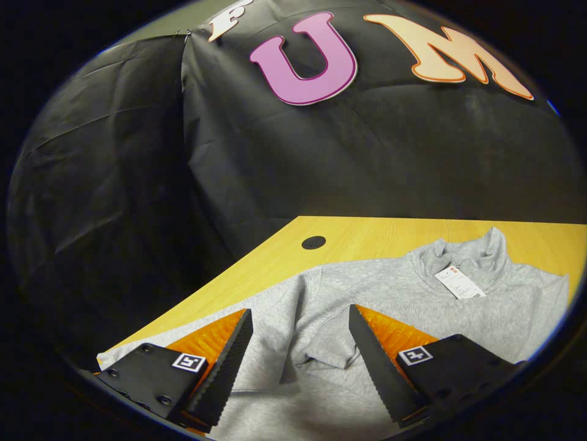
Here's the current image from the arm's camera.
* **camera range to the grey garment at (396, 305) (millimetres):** 189
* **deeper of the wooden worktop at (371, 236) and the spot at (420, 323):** wooden worktop at (371, 236)
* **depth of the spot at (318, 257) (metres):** 0.37
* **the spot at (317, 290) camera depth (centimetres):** 27
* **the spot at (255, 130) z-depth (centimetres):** 54
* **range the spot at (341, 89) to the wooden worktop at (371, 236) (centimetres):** 39
